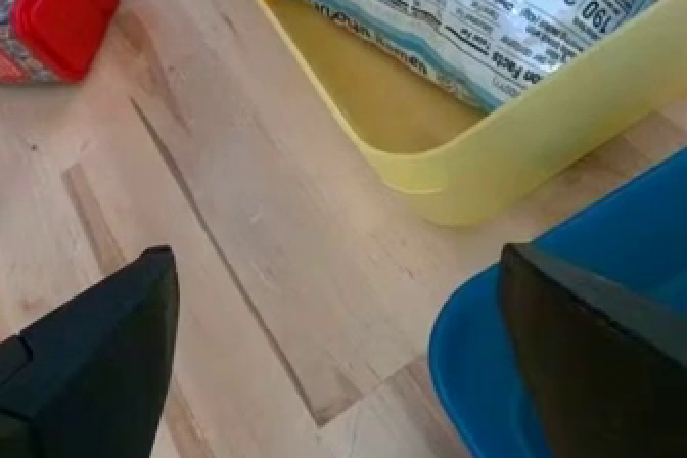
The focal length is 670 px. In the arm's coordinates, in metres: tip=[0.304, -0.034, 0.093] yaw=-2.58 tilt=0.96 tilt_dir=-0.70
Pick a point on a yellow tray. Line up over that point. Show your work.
Yellow tray: at (602, 113)
Where the gripper would land: (413, 343)
Gap right in the image ≈ 0.052 m
Gap up in the image ≈ 0.069 m
Image right, in the arm's axes = (cos(yaw), sin(yaw)) = (cos(-2.58), sin(-2.58)) = (-0.846, -0.533)
Image up, in the arm's axes = (-sin(yaw), cos(yaw)) = (0.533, -0.846)
Move = gap right × image right + gap up × image up = 0.052 × (-0.846, -0.533) + 0.069 × (0.533, -0.846) = (-0.007, -0.086) m
Goal = tip + move = (0.304, -0.034) + (-0.007, -0.086) = (0.297, -0.120) m
Length of the move = √((-0.007)² + (-0.086)²) = 0.086 m
Lined up before moving (within 0.02 m)? 0.086 ≥ 0.02, so no
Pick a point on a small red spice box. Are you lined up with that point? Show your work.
Small red spice box: at (9, 1)
Where the gripper would land: (413, 343)
Gap right in the image ≈ -0.163 m
Gap up in the image ≈ 0.169 m
Image right, in the arm's axes = (cos(yaw), sin(yaw)) = (cos(-2.58), sin(-2.58)) = (-0.846, -0.533)
Image up, in the arm's axes = (-sin(yaw), cos(yaw)) = (0.533, -0.846)
Move = gap right × image right + gap up × image up = -0.163 × (-0.846, -0.533) + 0.169 × (0.533, -0.846) = (0.228, -0.056) m
Goal = tip + move = (0.304, -0.034) + (0.228, -0.056) = (0.532, -0.090) m
Length of the move = √(0.228² + (-0.056)²) = 0.235 m
Lined up (within 0.02 m)? 0.235 ≥ 0.02, so no
